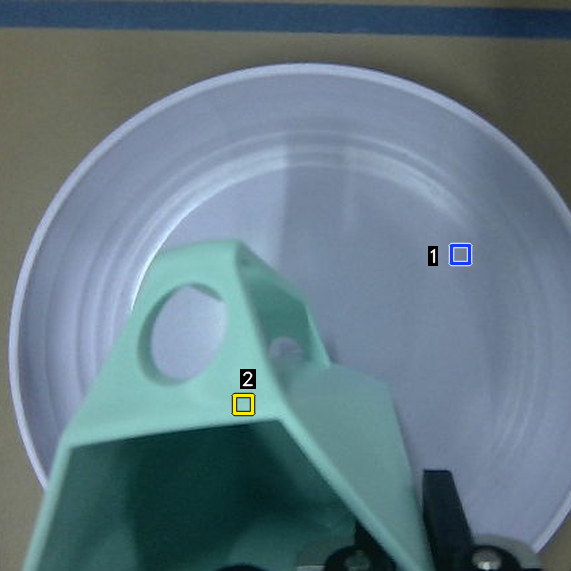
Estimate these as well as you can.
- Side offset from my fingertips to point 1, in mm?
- Right 24 mm.
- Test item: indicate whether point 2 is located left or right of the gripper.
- Left.
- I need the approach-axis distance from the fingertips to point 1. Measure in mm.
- 69 mm.
